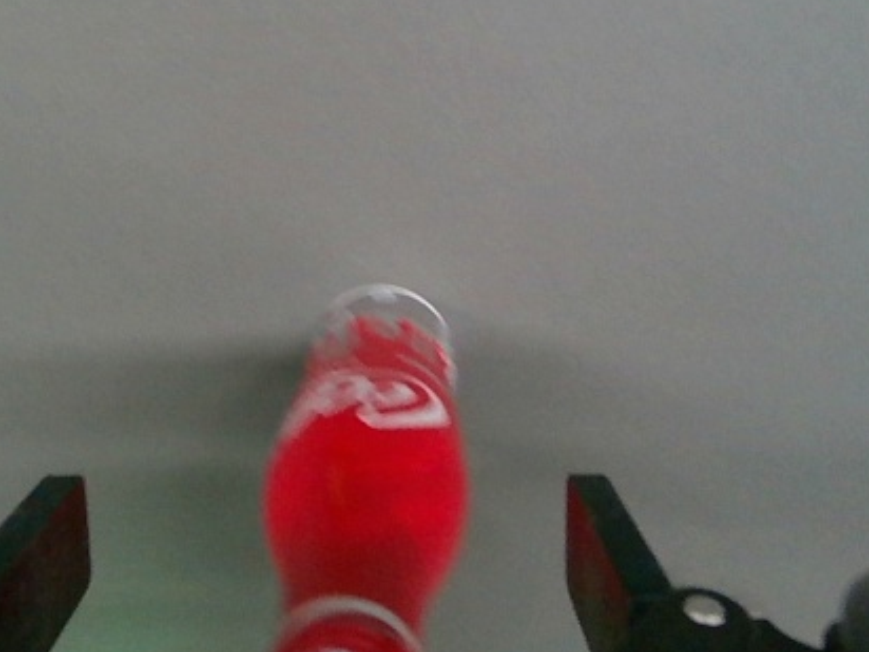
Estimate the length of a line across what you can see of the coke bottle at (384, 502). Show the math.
Physical size ≈ 4.5 cm
Edges: (262, 502), (467, 502)
Apparent size = 467 - 262 = 205 px
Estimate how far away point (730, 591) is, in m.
0.33
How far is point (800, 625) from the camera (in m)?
0.33
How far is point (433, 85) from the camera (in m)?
0.29
